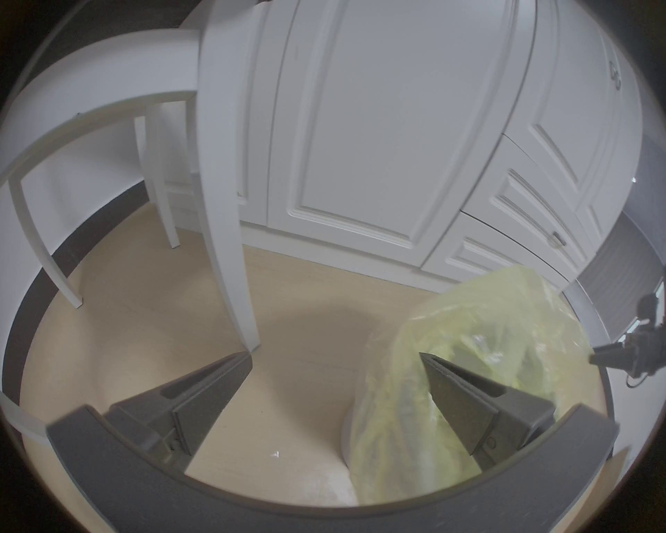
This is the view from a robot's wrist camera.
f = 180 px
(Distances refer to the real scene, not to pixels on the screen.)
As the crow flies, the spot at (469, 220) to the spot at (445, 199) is nine centimetres.
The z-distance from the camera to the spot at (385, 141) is twenty-six centimetres.
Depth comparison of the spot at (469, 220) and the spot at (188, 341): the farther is the spot at (469, 220).
